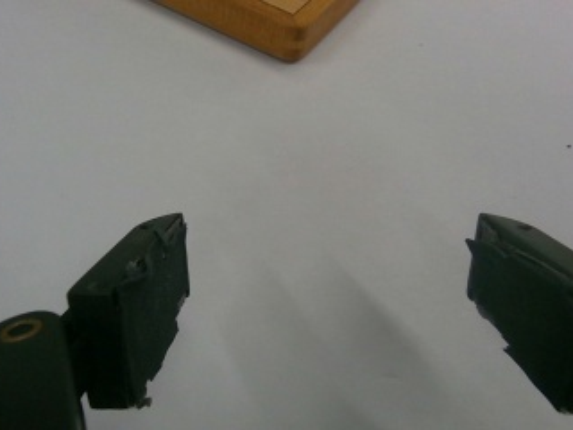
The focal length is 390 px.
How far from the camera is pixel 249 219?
0.470 feet

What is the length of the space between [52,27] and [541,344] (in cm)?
22.9

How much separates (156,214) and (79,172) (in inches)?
1.36

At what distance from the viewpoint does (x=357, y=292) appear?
0.435ft

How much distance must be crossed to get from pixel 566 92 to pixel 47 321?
0.251 metres

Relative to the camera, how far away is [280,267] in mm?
134

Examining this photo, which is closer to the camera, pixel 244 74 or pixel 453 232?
pixel 453 232

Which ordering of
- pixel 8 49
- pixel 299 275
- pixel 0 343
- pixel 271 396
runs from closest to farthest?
pixel 0 343, pixel 271 396, pixel 299 275, pixel 8 49

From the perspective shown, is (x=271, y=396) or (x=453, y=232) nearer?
(x=271, y=396)

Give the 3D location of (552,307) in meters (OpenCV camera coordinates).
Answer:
(0.047, 0.016, 0.067)

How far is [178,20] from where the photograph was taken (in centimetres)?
20.3

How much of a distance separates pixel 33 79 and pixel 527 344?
7.86 inches

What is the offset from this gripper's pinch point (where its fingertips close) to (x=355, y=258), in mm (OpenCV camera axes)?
(13, 9, 27)

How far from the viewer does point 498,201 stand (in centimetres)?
16.0

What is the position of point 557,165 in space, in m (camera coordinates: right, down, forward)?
(0.125, -0.023, 0.175)

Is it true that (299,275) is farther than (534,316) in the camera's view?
Yes

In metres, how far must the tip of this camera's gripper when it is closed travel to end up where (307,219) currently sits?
0.034

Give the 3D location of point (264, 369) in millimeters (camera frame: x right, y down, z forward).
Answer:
(-7, 46, 117)

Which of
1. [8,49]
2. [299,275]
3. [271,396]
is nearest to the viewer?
[271,396]

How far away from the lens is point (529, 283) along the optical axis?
0.238ft

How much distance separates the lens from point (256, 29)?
181 millimetres

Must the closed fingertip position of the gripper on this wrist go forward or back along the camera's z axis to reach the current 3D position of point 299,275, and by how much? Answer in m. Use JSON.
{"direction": "forward", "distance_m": 0.022}

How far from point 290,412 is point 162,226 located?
66 mm

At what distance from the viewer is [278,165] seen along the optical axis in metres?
0.157

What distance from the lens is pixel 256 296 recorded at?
0.128 m

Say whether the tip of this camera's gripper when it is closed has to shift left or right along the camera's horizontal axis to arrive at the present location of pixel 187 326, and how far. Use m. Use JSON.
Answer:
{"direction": "left", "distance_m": 0.042}

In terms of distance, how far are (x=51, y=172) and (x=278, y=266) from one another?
0.091 meters
